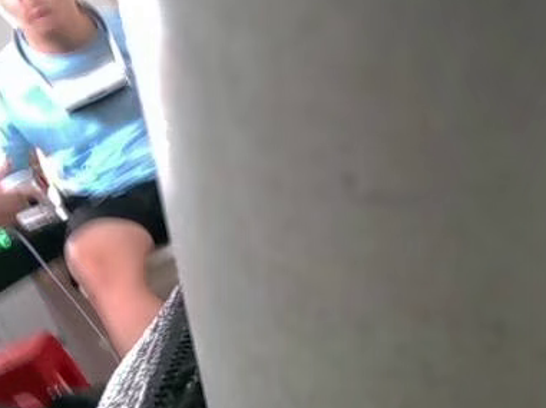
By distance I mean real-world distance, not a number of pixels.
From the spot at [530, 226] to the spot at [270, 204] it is 2.5 cm.
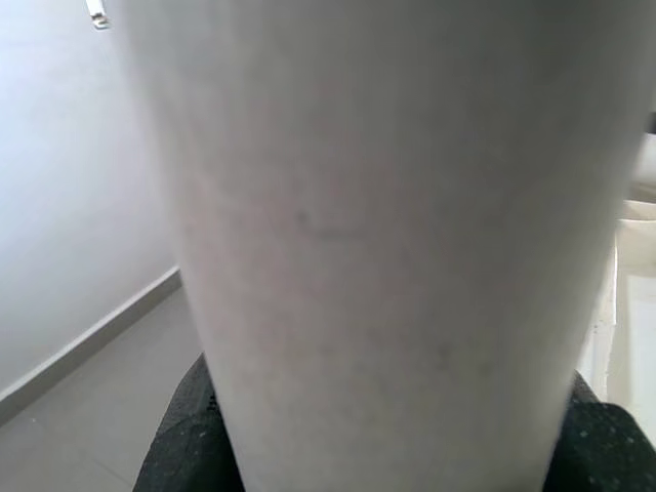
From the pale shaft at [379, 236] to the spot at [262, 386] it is 2.9 cm.
